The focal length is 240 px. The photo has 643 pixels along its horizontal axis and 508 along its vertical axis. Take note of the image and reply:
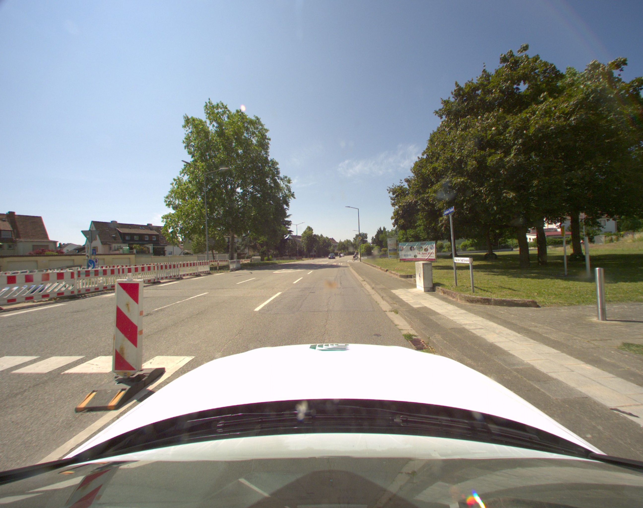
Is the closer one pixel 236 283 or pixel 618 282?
pixel 618 282

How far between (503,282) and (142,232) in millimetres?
76926

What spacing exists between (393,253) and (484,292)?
87.6 ft

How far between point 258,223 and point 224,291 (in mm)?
19700

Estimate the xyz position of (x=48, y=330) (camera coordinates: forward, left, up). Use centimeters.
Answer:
(510, 590, -163)

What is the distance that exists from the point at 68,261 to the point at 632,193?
54.1m

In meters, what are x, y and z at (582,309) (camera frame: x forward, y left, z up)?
(4.86, -5.19, -1.14)

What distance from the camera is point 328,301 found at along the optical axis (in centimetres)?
752

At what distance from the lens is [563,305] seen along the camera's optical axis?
525 centimetres

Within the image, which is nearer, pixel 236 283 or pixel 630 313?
pixel 630 313

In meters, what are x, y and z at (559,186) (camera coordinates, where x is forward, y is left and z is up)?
(9.85, -9.53, 2.66)

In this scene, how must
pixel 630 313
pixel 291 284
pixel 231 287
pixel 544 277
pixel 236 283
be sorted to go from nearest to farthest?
pixel 630 313 → pixel 544 277 → pixel 231 287 → pixel 291 284 → pixel 236 283

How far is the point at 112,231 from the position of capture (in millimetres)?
58012

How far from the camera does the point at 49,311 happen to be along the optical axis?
23.0 feet

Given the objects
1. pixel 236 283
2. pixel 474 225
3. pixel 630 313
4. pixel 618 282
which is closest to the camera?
pixel 630 313

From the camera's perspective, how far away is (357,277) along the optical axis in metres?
15.0

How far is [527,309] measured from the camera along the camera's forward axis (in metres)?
5.16

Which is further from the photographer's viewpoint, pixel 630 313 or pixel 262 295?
pixel 262 295

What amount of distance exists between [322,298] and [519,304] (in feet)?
17.1

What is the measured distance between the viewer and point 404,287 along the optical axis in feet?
30.7

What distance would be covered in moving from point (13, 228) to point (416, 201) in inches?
2741

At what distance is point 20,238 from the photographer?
145ft

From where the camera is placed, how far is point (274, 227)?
3533 cm
